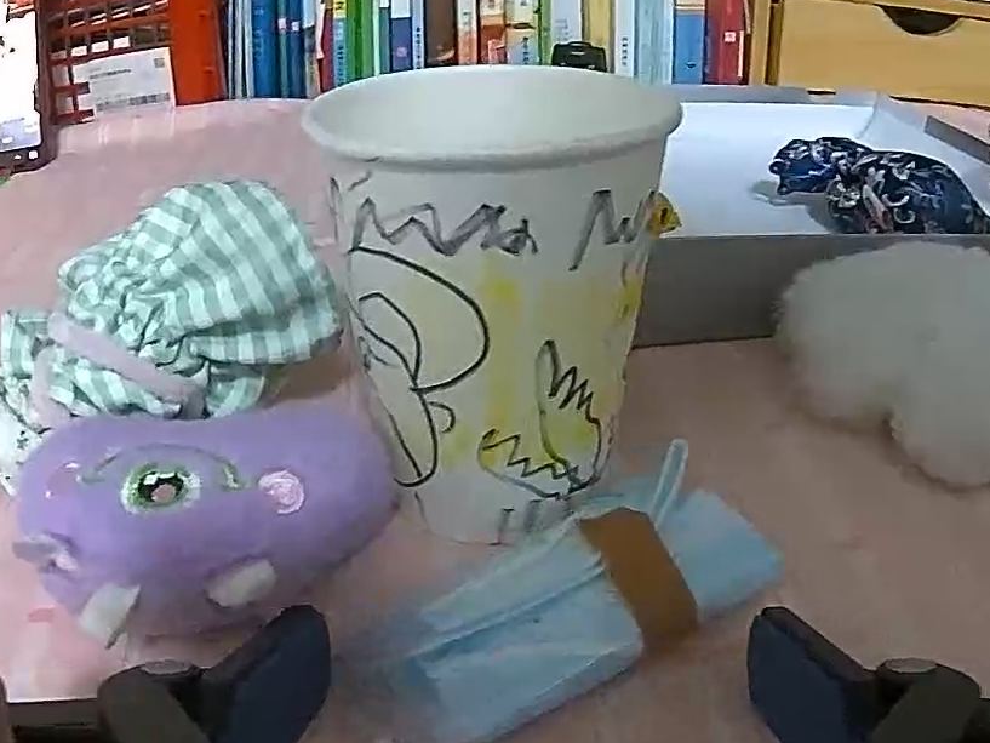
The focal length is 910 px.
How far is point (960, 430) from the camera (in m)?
0.20
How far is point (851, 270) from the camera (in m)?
0.23
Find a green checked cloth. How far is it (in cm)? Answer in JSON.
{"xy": [190, 319], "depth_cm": 18.6}
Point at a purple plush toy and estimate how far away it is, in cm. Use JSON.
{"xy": [202, 513], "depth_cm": 14.6}
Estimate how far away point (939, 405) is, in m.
0.20
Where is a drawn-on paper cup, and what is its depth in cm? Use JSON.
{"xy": [493, 295], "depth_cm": 15.6}
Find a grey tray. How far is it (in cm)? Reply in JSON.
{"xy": [724, 270], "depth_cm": 25.5}
